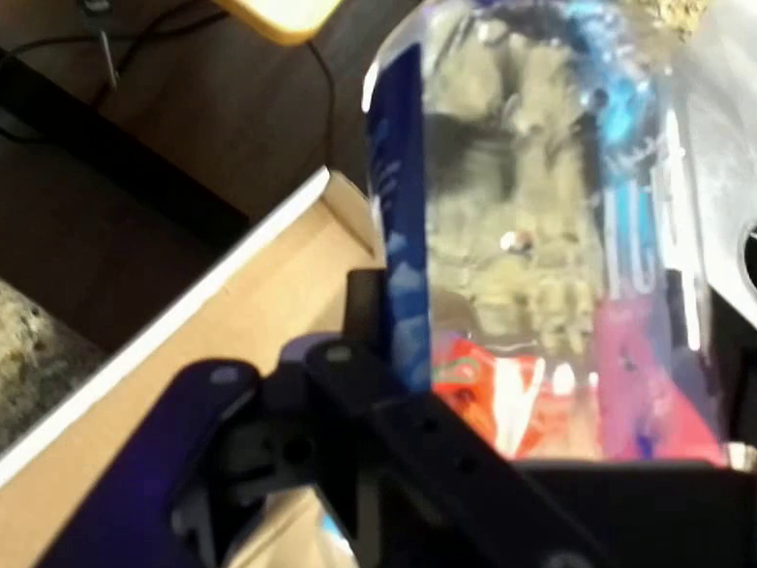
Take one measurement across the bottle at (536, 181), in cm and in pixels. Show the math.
Physical span ~ 6.4 cm
Edges: (372, 200), (686, 165)
Apparent span = sqrt((686 - 372)**2 + (200 - 165)**2) = 316 px
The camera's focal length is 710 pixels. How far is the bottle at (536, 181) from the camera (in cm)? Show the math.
Distance from the camera = focal length * physical span / apparent span = 710 * 6.4 / 316 = 14.4 cm
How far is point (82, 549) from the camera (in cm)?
8.0
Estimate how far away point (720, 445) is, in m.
0.130
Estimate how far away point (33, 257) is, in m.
1.168
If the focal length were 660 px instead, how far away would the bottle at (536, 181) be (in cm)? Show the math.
Distance from the camera = focal length * physical span / apparent span = 660 * 6.4 / 316 = 13.4 cm
